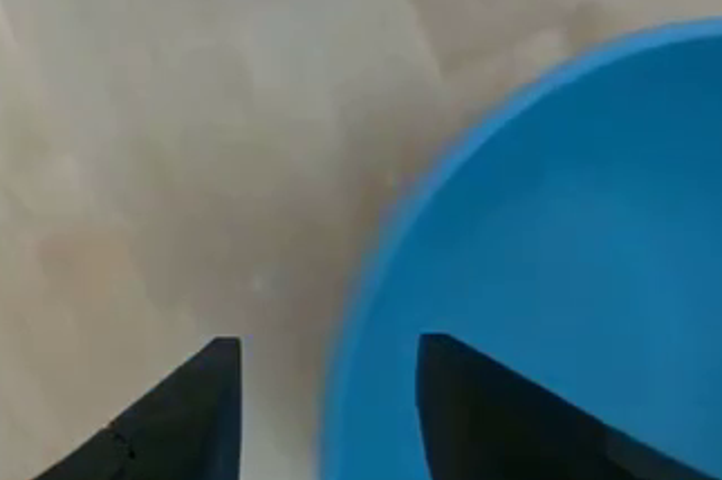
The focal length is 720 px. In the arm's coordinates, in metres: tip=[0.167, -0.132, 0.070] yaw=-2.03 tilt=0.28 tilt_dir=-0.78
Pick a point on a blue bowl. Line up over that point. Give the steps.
Blue bowl: pixel (685, 236)
Where the gripper would land: (270, 283)
Error right in the picture ≈ 0.107 m
Error up in the picture ≈ 0.013 m
Picture right, in the arm's axes = (cos(yaw), sin(yaw)) = (cos(-2.03), sin(-2.03)) = (-0.443, -0.896)
Picture up, in the arm's axes = (-sin(yaw), cos(yaw)) = (0.896, -0.443)
Move = error right × picture right + error up × picture up = 0.107 × (-0.443, -0.896) + 0.013 × (0.896, -0.443) = (-0.036, -0.102) m
Target = tip + move = (0.167, -0.132) + (-0.036, -0.102) = (0.131, -0.234) m
Length of the move = √((-0.036)² + (-0.102)²) = 0.108 m
Already lined up (within 0.02 m)? 0.108 ≥ 0.02, so no
